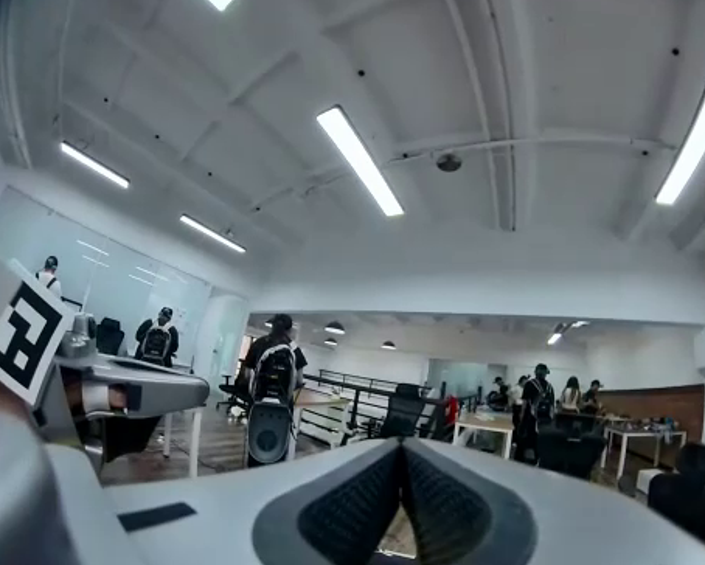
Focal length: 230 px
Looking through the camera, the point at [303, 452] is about 2.65 meters away.
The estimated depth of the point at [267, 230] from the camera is 4.77 meters.
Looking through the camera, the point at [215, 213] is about 4.51 meters away.
